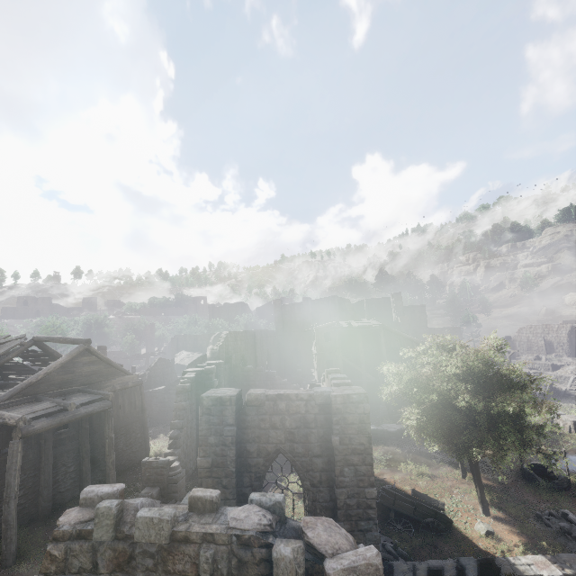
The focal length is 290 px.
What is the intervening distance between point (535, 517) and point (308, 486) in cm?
1221

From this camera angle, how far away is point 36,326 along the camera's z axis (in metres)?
65.9

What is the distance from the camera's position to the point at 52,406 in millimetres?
14086

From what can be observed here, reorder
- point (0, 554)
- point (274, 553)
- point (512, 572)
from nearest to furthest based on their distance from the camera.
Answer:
point (274, 553)
point (512, 572)
point (0, 554)

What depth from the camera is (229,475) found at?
982 centimetres

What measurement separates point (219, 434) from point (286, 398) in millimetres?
2633

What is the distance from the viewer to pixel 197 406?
19938 millimetres

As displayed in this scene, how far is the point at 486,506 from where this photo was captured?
1382 centimetres

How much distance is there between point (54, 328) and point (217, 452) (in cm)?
5536

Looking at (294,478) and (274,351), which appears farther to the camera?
(274,351)

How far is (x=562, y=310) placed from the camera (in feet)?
228

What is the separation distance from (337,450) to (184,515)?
6700mm

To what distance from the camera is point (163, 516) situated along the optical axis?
4.05 m

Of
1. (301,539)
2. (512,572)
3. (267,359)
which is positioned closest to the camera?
(301,539)

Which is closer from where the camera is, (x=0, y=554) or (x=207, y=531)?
(x=207, y=531)

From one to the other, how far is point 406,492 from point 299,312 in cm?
3213

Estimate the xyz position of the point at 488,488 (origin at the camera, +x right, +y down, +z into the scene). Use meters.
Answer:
(10.64, 10.64, 15.30)

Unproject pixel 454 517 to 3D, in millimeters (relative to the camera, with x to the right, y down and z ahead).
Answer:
(7930, 10922, 13680)

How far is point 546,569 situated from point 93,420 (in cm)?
2196

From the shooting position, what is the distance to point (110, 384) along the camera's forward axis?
19.1m

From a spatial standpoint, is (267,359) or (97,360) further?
(267,359)

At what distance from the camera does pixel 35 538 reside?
12.6m

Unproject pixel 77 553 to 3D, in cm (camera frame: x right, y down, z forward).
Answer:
(-302, 383, 414)
